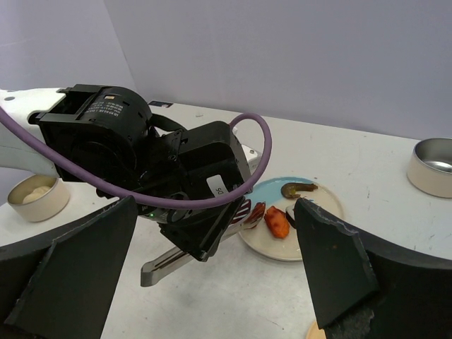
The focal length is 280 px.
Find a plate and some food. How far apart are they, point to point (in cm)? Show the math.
Plate: pixel (284, 250), depth ≈ 48.6 cm
Food: pixel (275, 219), depth ≈ 51.3 cm
Offset across the image ≈ 5.2 cm
Depth offset = 51.3 - 48.6 = 2.7 cm
Total distance = √(offset across the image² + depth offset²) = √(5.2² + 2.7²) = 5.9 cm
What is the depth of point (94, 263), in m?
0.105
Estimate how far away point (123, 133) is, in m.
0.204
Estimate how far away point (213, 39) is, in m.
0.791
